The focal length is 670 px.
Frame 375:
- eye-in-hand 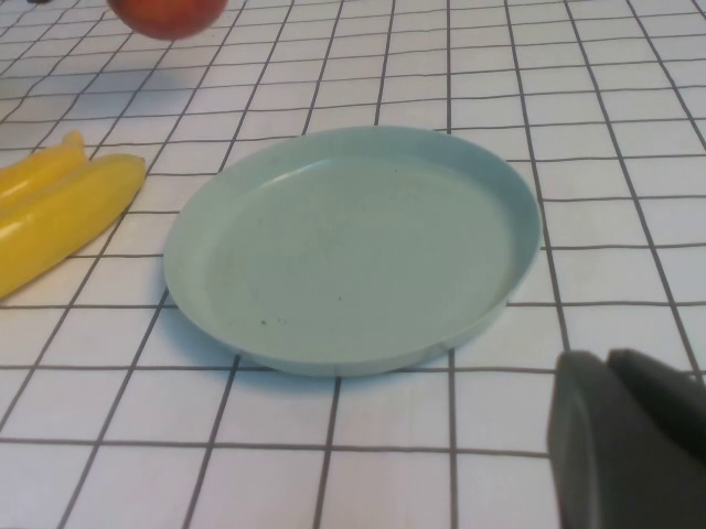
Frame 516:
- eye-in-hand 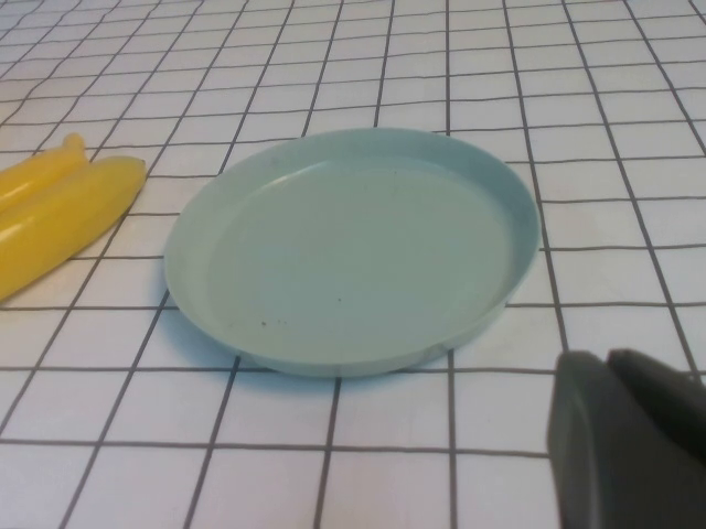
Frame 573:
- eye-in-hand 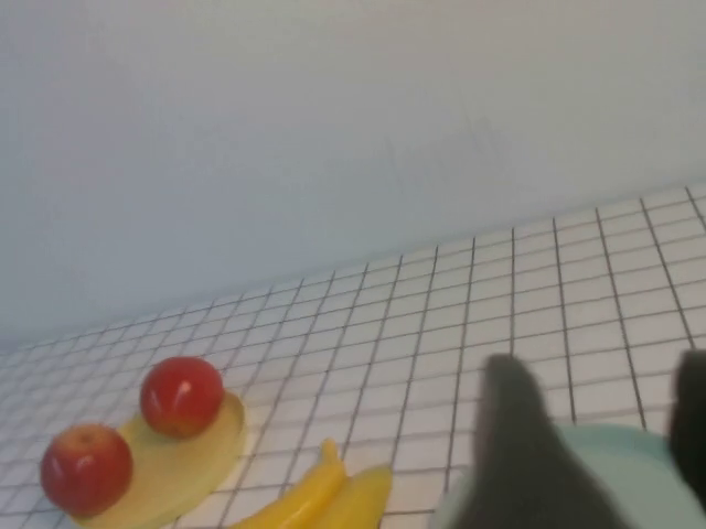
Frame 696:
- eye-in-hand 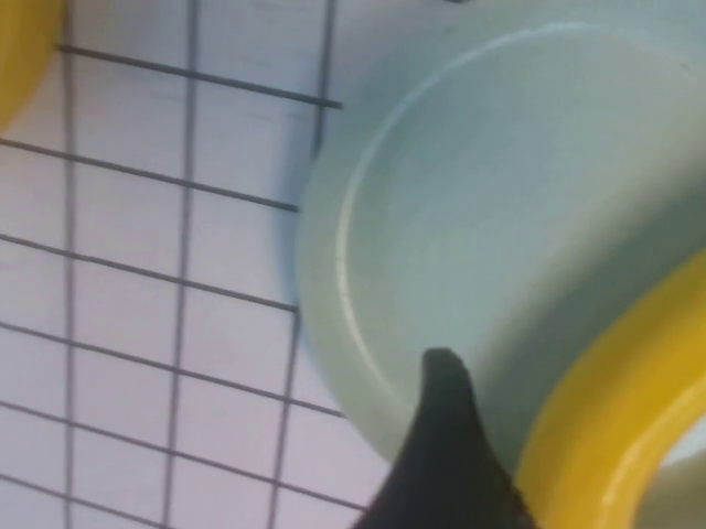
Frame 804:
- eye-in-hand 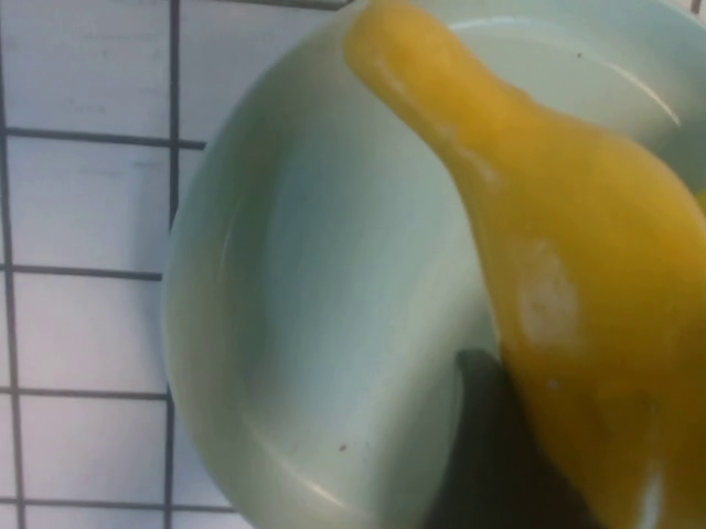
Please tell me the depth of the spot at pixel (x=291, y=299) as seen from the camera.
The spot at pixel (x=291, y=299) sits about 213 millimeters away.
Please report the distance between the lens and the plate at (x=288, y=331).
I'd estimate 215 millimeters.
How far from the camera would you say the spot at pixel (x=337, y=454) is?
Its depth is about 227 millimeters.
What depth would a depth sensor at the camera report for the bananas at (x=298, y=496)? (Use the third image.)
The camera is 516 millimeters from the bananas at (x=298, y=496).
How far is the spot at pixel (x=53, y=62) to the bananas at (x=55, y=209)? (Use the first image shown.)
I get 301 millimeters.
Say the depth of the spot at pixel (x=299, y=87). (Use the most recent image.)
Estimated at 193 millimeters.
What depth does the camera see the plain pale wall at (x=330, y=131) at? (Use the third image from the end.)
It's 809 millimeters away.
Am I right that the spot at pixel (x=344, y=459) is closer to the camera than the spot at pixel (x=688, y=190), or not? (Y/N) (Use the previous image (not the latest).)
N
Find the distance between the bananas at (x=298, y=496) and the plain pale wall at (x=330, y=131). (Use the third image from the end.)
Just about 453 millimeters.
